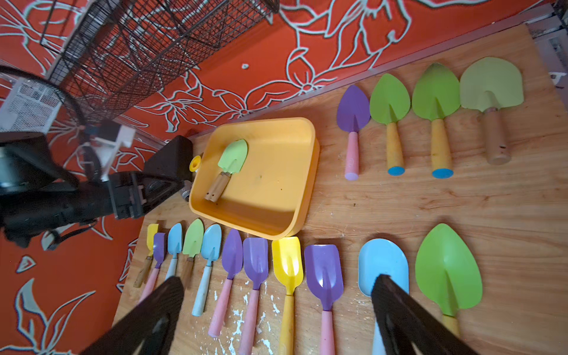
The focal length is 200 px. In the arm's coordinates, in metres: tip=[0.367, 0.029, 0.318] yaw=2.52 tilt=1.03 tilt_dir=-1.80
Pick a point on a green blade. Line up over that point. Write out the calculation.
Green blade: at (448, 276)
Going straight down, the gripper lands at: (378, 279)
Gap right in the picture ≈ 0.093 m
Gap up in the picture ≈ 0.005 m
Picture right, in the arm's axes = (cos(yaw), sin(yaw)) = (cos(2.52), sin(2.52)) = (-0.813, 0.582)
Picture up, in the arm's axes = (-sin(yaw), cos(yaw)) = (-0.582, -0.813)
Move = gap right × picture right + gap up × picture up = 0.093 × (-0.813, 0.582) + 0.005 × (-0.582, -0.813) = (-0.079, 0.050) m
Goal = tip + move = (0.367, 0.029) + (-0.079, 0.050) = (0.288, 0.079) m
Length of the move = √((-0.079)² + 0.050²) = 0.093 m
Already lined up (within 0.02 m)? 0.093 ≥ 0.02, so no
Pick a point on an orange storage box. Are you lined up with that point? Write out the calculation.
Orange storage box: at (263, 203)
Going straight down, the gripper lands at: (378, 279)
Gap right in the picture ≈ -0.236 m
Gap up in the picture ≈ 0.158 m
Picture right, in the arm's axes = (cos(yaw), sin(yaw)) = (cos(2.52), sin(2.52)) = (-0.813, 0.582)
Picture up, in the arm's axes = (-sin(yaw), cos(yaw)) = (-0.582, -0.813)
Move = gap right × picture right + gap up × picture up = -0.236 × (-0.813, 0.582) + 0.158 × (-0.582, -0.813) = (0.100, -0.266) m
Goal = tip + move = (0.367, 0.029) + (0.100, -0.266) = (0.467, -0.237) m
Length of the move = √(0.100² + (-0.266)²) = 0.284 m
Lined up (within 0.02 m)? 0.284 ≥ 0.02, so no
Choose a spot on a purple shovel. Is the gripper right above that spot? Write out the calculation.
Purple shovel: at (324, 277)
Going straight down, the gripper lands at: (378, 279)
Gap right in the picture ≈ -0.090 m
Gap up in the picture ≈ 0.002 m
Picture right, in the arm's axes = (cos(yaw), sin(yaw)) = (cos(2.52), sin(2.52)) = (-0.813, 0.582)
Picture up, in the arm's axes = (-sin(yaw), cos(yaw)) = (-0.582, -0.813)
Move = gap right × picture right + gap up × picture up = -0.090 × (-0.813, 0.582) + 0.002 × (-0.582, -0.813) = (0.072, -0.054) m
Goal = tip + move = (0.367, 0.029) + (0.072, -0.054) = (0.439, -0.025) m
Length of the move = √(0.072² + (-0.054)²) = 0.090 m
Lined up (within 0.02 m)? 0.090 ≥ 0.02, so no
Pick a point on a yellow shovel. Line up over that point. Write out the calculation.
Yellow shovel: at (287, 253)
Going straight down, the gripper lands at: (378, 279)
Gap right in the picture ≈ -0.165 m
Gap up in the picture ≈ 0.044 m
Picture right, in the arm's axes = (cos(yaw), sin(yaw)) = (cos(2.52), sin(2.52)) = (-0.813, 0.582)
Picture up, in the arm's axes = (-sin(yaw), cos(yaw)) = (-0.582, -0.813)
Move = gap right × picture right + gap up × picture up = -0.165 × (-0.813, 0.582) + 0.044 × (-0.582, -0.813) = (0.109, -0.132) m
Goal = tip + move = (0.367, 0.029) + (0.109, -0.132) = (0.476, -0.103) m
Length of the move = √(0.109² + (-0.132)²) = 0.171 m
Already lined up (within 0.02 m)? 0.171 ≥ 0.02, so no
